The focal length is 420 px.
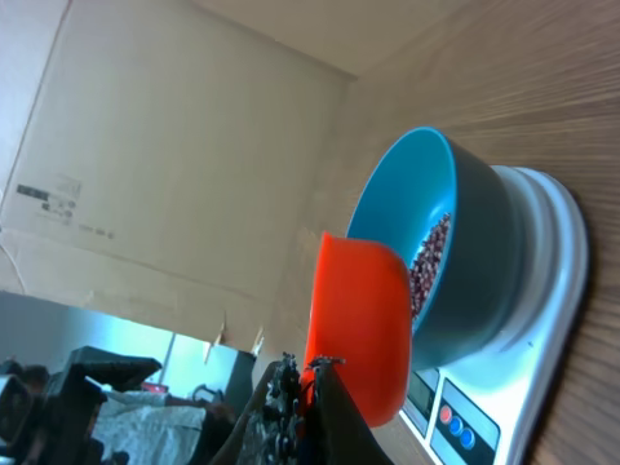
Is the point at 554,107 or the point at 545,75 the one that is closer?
the point at 554,107

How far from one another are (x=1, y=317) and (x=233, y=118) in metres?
3.715

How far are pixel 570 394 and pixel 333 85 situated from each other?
91.9cm

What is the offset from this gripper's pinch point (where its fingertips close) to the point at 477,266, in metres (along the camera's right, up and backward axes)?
(0.085, 0.017, -0.119)

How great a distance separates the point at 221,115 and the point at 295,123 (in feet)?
0.588

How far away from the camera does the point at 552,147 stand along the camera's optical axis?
305mm

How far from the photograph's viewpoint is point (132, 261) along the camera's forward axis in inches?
42.70

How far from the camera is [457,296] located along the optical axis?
0.212 metres

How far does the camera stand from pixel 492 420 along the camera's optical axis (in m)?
0.254

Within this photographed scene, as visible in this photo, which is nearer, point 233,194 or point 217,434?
point 233,194

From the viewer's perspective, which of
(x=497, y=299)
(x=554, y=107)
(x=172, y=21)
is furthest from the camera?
(x=172, y=21)

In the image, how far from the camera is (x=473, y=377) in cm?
27.7

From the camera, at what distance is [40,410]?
364 mm

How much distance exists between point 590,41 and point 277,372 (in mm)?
344

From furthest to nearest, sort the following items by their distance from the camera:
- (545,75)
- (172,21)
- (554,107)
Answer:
1. (172,21)
2. (545,75)
3. (554,107)

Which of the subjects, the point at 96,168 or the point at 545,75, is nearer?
the point at 545,75

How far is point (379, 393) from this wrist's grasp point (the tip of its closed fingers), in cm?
3.0

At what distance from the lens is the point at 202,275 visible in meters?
1.111

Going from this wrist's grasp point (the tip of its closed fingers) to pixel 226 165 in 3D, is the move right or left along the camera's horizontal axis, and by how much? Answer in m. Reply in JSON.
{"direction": "left", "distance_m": 0.208}

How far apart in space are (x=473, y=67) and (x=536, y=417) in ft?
1.178

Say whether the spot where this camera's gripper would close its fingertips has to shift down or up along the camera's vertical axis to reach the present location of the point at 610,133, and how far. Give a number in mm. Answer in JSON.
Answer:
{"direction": "up", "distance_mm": 97}

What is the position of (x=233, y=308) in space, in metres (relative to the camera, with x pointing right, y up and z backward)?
(-0.208, -0.204, -1.137)

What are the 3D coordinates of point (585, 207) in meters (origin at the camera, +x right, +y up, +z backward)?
(0.174, 0.016, -0.262)

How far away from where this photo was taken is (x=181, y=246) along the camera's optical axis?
3.567 feet

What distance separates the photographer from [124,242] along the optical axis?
107.1 cm

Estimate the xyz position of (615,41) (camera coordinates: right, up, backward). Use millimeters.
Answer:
(205, 128, -277)

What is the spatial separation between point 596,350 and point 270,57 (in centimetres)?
93.3
